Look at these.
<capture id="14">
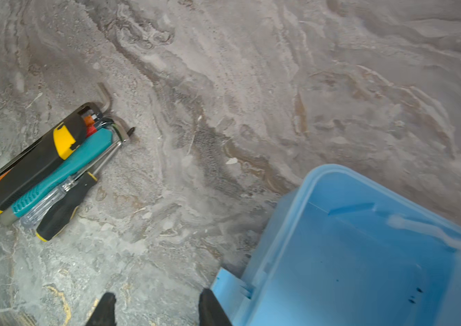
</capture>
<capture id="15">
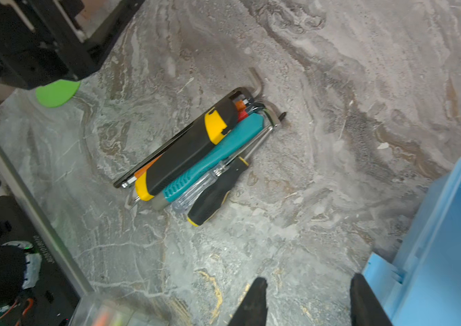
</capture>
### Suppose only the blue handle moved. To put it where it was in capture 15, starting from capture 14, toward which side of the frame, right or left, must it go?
Right

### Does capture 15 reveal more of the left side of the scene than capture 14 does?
Yes

